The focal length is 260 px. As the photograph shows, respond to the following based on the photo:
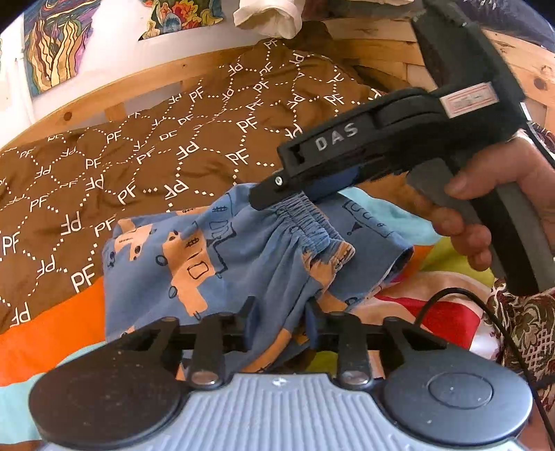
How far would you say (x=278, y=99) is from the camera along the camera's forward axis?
0.383m

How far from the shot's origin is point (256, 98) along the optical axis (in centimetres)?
40.4

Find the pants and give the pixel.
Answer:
(215, 263)

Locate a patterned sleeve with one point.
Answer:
(520,329)

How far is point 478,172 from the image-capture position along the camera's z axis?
0.088 meters

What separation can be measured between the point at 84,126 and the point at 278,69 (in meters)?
0.422

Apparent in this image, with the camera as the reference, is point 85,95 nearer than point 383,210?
No

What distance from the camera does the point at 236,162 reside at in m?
0.310

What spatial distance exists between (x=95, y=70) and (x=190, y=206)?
496mm

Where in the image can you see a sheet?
(52,333)

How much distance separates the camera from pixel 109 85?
38.3 centimetres

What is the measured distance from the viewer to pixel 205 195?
0.942 feet

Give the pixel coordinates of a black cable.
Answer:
(486, 312)

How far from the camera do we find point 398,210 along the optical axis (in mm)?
218

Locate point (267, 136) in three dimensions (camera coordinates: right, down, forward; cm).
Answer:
(-1.9, -14.8, 34.3)

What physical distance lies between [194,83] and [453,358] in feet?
2.104

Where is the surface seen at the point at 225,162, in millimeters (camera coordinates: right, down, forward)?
(-68, -96, 302)

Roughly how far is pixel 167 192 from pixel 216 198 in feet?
0.201

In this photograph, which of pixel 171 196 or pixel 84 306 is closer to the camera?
pixel 84 306

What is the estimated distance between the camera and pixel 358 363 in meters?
0.066

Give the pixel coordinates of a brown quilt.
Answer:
[138, 156]

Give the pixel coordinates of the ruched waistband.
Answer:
(305, 222)
